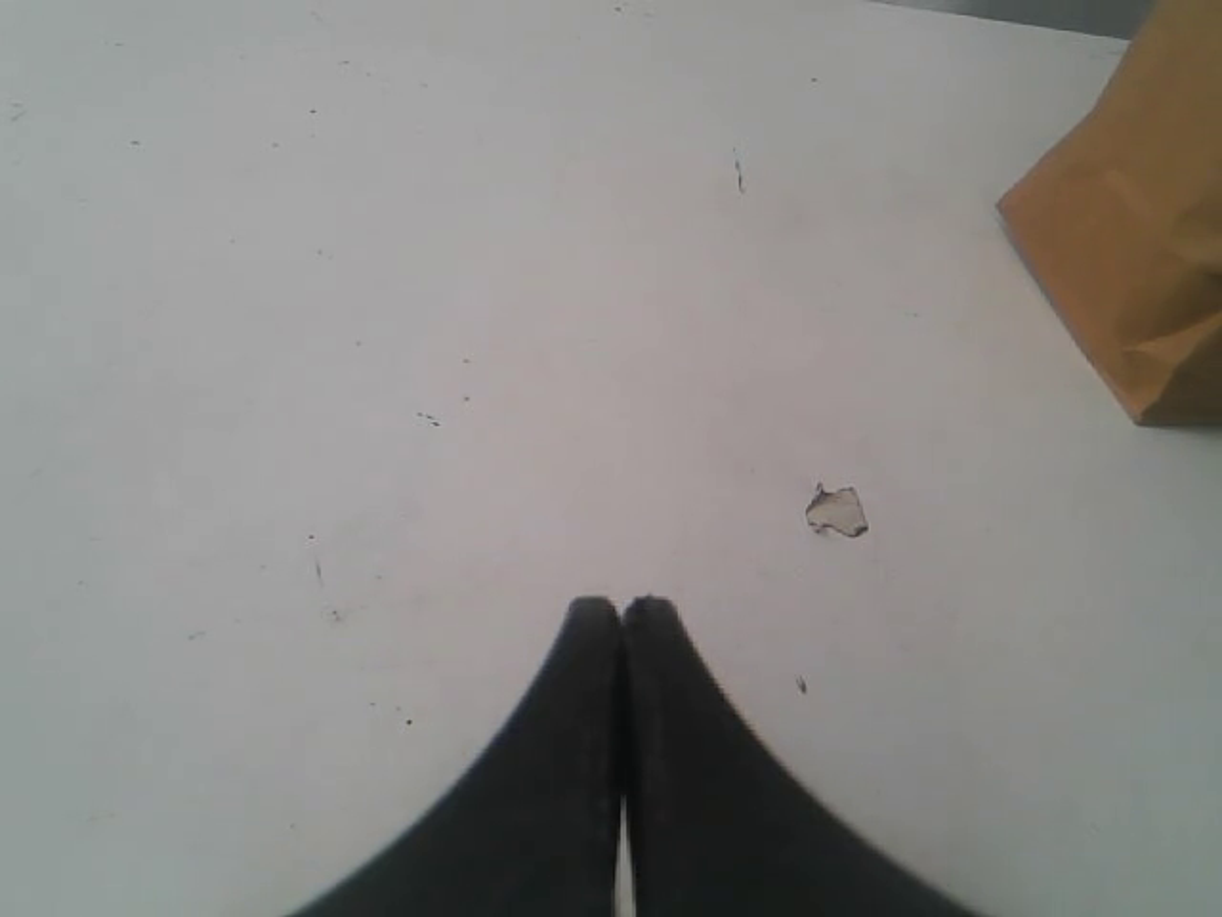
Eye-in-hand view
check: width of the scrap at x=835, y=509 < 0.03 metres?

yes

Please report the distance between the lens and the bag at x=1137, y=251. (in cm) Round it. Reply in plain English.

In this image, the depth of the bag at x=1137, y=251 is roughly 35 centimetres.

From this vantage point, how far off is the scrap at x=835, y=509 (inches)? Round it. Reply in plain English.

The scrap at x=835, y=509 appears at a camera distance of 12 inches.

